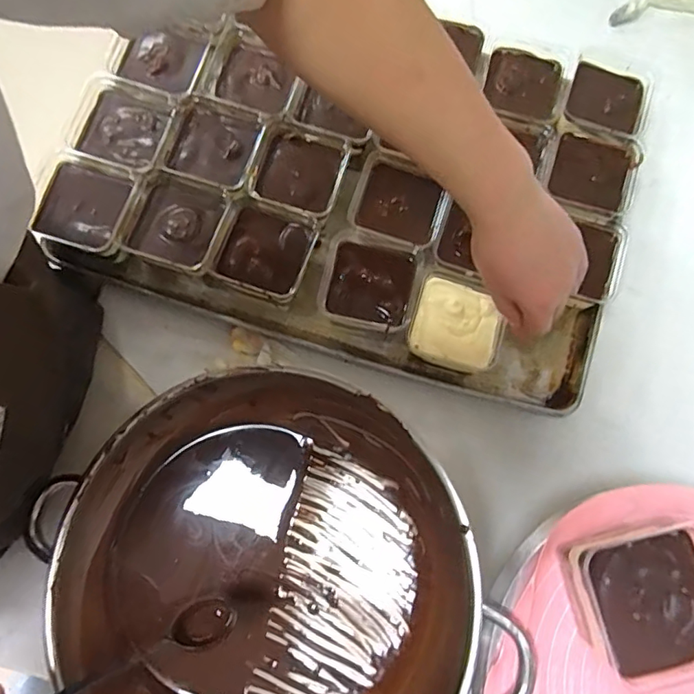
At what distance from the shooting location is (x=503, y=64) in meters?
0.581

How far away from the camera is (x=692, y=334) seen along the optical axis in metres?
0.599

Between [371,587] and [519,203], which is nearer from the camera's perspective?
[519,203]

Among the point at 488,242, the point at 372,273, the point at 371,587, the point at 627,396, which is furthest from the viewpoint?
the point at 627,396

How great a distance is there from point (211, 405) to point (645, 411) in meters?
0.484

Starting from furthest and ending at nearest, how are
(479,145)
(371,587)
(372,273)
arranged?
(372,273) > (371,587) > (479,145)

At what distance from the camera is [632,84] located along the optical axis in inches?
22.88

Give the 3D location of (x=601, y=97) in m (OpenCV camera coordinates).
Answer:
(0.289, -0.283, 0.583)

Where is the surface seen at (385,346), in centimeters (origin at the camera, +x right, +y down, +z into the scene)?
(4.2, 0.0, 56.4)

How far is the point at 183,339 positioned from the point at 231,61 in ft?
1.014

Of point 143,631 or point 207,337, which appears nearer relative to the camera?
point 143,631

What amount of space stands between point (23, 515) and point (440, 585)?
38.3cm

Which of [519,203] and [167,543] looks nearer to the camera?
[519,203]

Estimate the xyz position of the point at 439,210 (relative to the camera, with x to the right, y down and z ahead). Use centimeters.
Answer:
(9.4, -13.8, 52.7)

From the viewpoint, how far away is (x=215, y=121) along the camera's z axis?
560 millimetres

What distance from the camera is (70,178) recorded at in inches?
20.86

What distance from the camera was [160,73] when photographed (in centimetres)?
56.6

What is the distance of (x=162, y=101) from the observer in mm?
546

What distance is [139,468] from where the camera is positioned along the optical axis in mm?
503

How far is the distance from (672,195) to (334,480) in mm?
515

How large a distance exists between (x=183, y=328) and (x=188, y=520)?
20.3 centimetres

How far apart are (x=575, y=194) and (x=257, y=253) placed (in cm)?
34.5

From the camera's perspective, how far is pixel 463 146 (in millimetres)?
347
